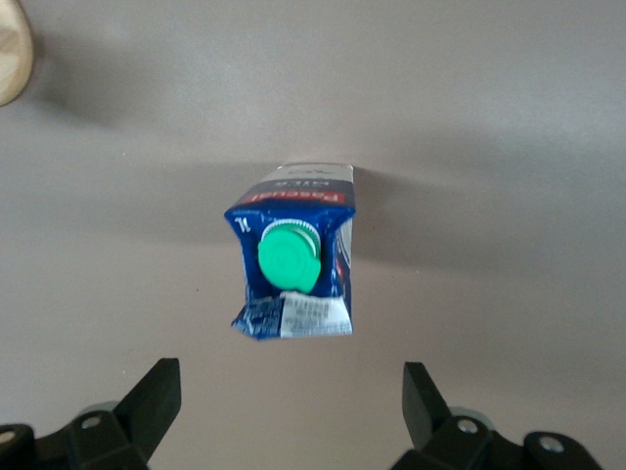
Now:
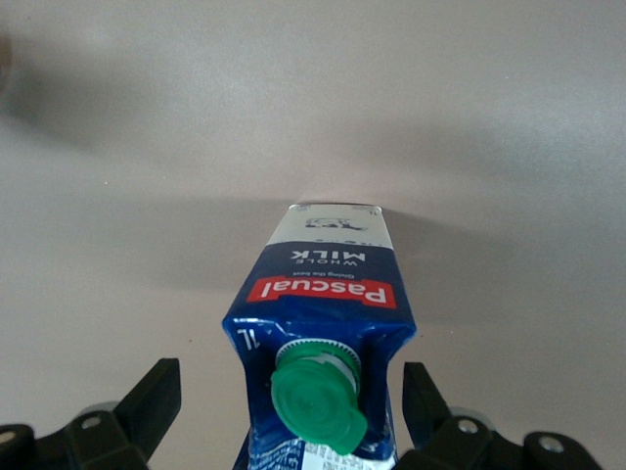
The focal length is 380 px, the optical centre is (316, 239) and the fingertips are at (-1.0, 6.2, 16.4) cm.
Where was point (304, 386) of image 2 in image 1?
[280, 247]
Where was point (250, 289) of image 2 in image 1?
[244, 199]
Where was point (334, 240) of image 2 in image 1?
[307, 177]
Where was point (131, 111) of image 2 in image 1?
[143, 92]
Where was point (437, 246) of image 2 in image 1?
[401, 197]
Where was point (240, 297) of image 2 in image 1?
[237, 202]
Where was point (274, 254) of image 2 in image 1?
[262, 185]
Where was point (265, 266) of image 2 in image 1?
[255, 189]
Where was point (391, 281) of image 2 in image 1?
[344, 193]
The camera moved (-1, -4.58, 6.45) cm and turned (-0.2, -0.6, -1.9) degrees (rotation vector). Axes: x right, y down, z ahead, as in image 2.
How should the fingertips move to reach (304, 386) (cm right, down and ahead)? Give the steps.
In image 1: (280, 247)
Lens distortion: small
Without the rotation = (280, 247) rotated by (0.2, 0.6, 1.9) degrees = (284, 245)
Parallax in y = 245 - 386 = -141 px
Pixels from centre = 245 - 239 = 6 px
Depth = (focal length × move down - pixels from centre × move ahead) / parallax = (380 × (-4.58) - 6 × 6.45) / (-141) = (-1740.4 - 38.7) / (-141) = -1779.1 / (-141) = 12.6 cm
Right of the camera = (x - centre x) × depth / focal length = (304 - 316) × 12.6 / 380 = -0.4 cm
Down from the camera = (y - centre y) × depth / focal length = (386 - 239) × 12.6 / 380 = 4.9 cm
Offset = (right, down, depth) - fingertips = (-0.4, 4.9, 12.6) - (-1.0, 6.2, 16.4) = (0.6, -1.3, -3.8) cm
Would the fingertips close on that exact spot? maybe
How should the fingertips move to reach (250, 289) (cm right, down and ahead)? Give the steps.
In image 1: (244, 199)
Lens distortion: small
Without the rotation = (244, 199) rotated by (0.2, 0.6, 1.9) degrees = (249, 195)
Parallax in y = 195 - 289 = -94 px
Pixels from centre = 195 - 239 = -44 px
Depth = (focal length × move down - pixels from centre × move ahead) / parallax = (380 × (-4.58) - (-44) × 6.45) / (-94) = (-1740.4 - (-283.8)) / (-94) = -1456.6 / (-94) = 15.5 cm
Right of the camera = (x - centre x) × depth / focal length = (250 - 316) × 15.5 / 380 = -2.7 cm
Down from the camera = (y - centre y) × depth / focal length = (289 - 239) × 15.5 / 380 = 2.0 cm
Offset = (right, down, depth) - fingertips = (-2.7, 2.0, 15.5) - (-1.0, 6.2, 16.4) = (-1.7, -4.2, -0.9) cm
Would the fingertips close on that exact spot? no
